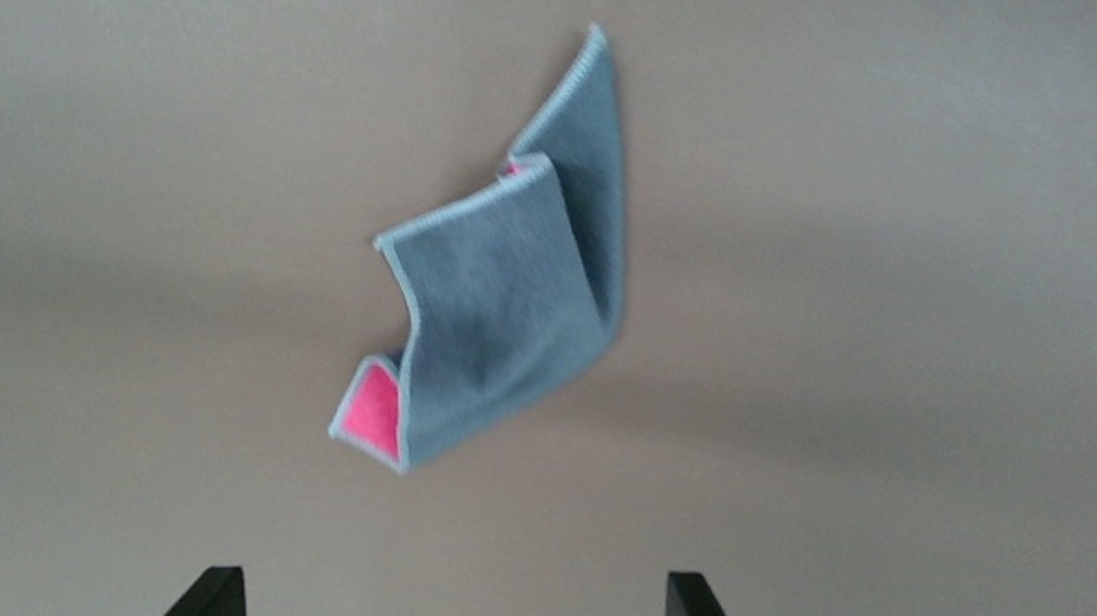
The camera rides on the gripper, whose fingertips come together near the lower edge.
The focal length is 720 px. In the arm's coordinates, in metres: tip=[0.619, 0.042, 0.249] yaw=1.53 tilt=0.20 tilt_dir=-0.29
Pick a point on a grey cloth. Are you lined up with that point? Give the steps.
Grey cloth: at (511, 272)
Spot straight below the gripper: (505, 308)
Gap right in the image ≈ 0.003 m
Gap up in the image ≈ 0.020 m
Image right, in the arm's axes = (cos(yaw), sin(yaw)) = (cos(1.53), sin(1.53)) = (0.041, 0.999)
Image up, in the arm's axes = (-sin(yaw), cos(yaw)) = (-0.999, 0.041)
Move = gap right × image right + gap up × image up = 0.003 × (0.041, 0.999) + 0.020 × (-0.999, 0.041) = (-0.020, 0.004) m
Goal = tip + move = (0.619, 0.042) + (-0.020, 0.004) = (0.599, 0.046) m
Length of the move = √((-0.020)² + 0.004²) = 0.02040 m
Lined up (within 0.02 m)? 0.02040 ≥ 0.02, so no
